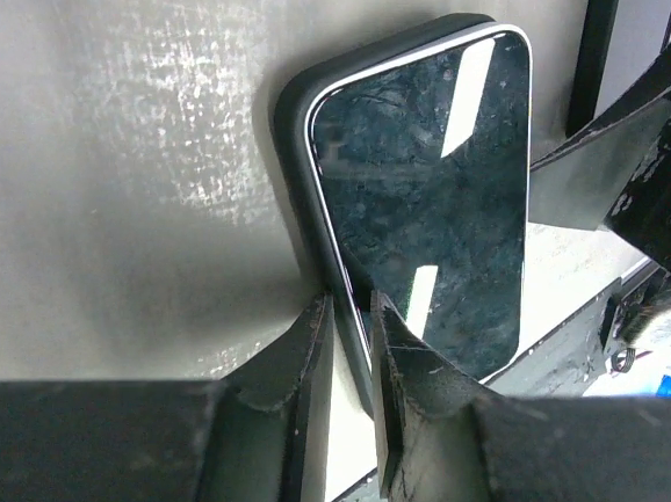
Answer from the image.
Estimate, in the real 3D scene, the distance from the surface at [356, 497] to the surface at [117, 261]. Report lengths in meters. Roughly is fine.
Roughly 0.17 meters.
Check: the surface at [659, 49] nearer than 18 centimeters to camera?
Nope.
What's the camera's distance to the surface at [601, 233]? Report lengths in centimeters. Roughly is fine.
Roughly 31 centimeters.
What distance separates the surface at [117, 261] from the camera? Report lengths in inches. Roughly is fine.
Roughly 4 inches.
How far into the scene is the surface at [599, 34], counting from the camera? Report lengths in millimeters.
Roughly 194 millimeters.
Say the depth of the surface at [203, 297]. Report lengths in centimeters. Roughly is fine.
Roughly 12 centimeters.
